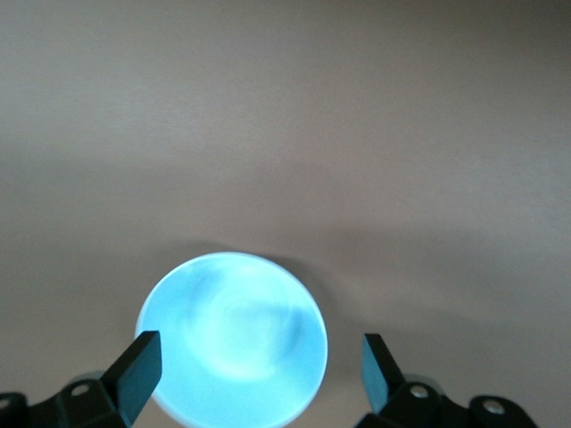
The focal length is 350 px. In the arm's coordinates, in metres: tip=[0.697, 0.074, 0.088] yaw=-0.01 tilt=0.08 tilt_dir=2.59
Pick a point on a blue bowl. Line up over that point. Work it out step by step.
Blue bowl: at (241, 325)
Spot straight below the gripper: (279, 291)
Gap right in the picture ~ -0.029 m
Gap up in the picture ~ -0.027 m
Picture right, in the arm's axes = (cos(yaw), sin(yaw)) = (cos(-0.01), sin(-0.01)) = (1.000, -0.010)
Picture up, in the arm's axes = (-sin(yaw), cos(yaw)) = (0.010, 1.000)
Move = gap right * picture right + gap up * picture up = -0.029 * (1.000, -0.010) + (-0.027) * (0.010, 1.000) = (-0.029, -0.027) m
New position = tip + move = (0.697, 0.074) + (-0.029, -0.027) = (0.668, 0.047) m
Length of the move = sqrt((-0.029)**2 + (-0.027)**2) = 0.040 m
Lined up to begin with (within 0.02 m)? 0.040 >= 0.02, so no
